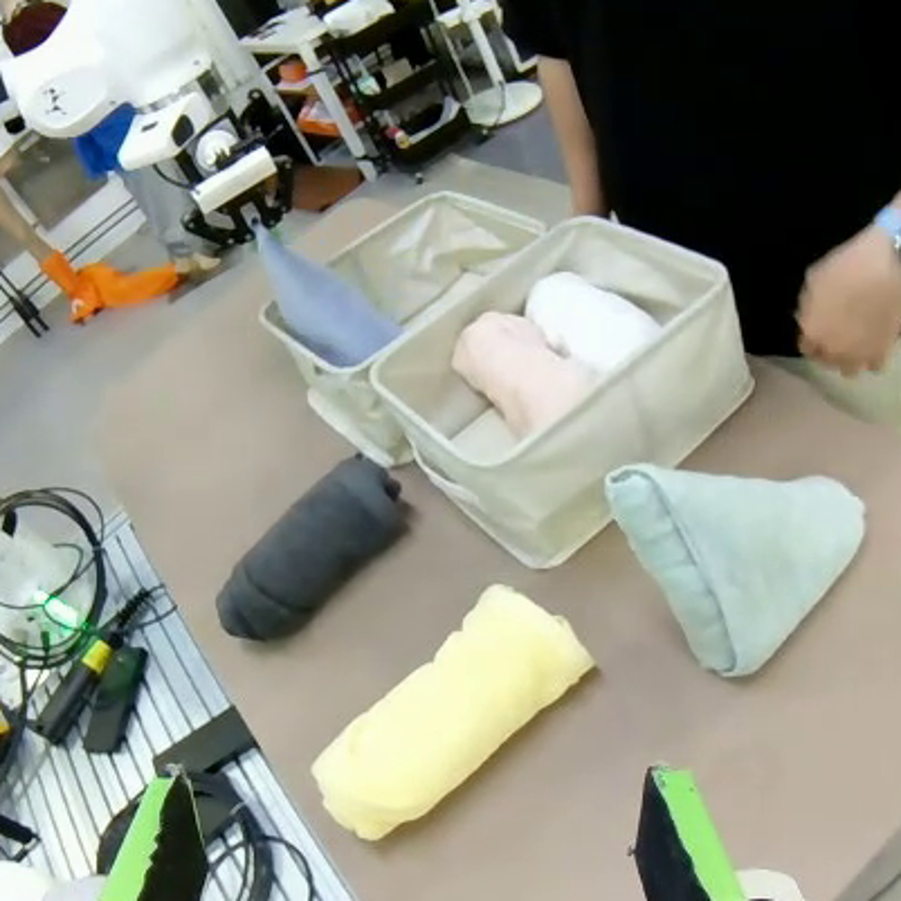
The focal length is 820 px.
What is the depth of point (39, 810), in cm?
97.4
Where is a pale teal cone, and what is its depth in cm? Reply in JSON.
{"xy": [738, 558], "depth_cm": 50.1}
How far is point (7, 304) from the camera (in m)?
3.79
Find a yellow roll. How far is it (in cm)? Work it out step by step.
Location: (450, 706)
Edge pixels: (332, 814), (556, 616)
Size in pixels = sqrt((556 - 332)^2 + (814 - 616)^2) = 299 px
Real size: about 22.1 cm
Depth = focal length * real size / size in pixels = 820 * 22.1 / 299 = 60.6 cm
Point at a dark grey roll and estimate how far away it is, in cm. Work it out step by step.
Location: (311, 549)
Edge pixels: (225, 630), (394, 478)
Size in pixels = sqrt((394 - 225)^2 + (630 - 478)^2) = 227 px
Real size: about 21.5 cm
Depth = focal length * real size / size in pixels = 820 * 21.5 / 227 = 77.7 cm
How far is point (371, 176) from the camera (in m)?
3.27
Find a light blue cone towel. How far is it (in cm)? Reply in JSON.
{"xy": [320, 306], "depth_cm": 83.7}
